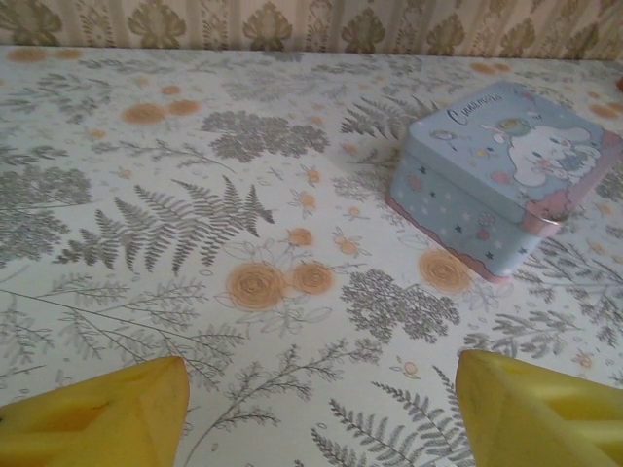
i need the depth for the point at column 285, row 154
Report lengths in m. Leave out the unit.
0.373
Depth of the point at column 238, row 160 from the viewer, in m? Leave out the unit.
0.358
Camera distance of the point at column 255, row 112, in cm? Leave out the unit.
41.6
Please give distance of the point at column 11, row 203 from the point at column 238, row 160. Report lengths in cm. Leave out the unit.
18.1
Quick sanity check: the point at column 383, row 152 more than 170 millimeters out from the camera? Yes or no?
Yes
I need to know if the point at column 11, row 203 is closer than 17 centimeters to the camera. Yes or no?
No
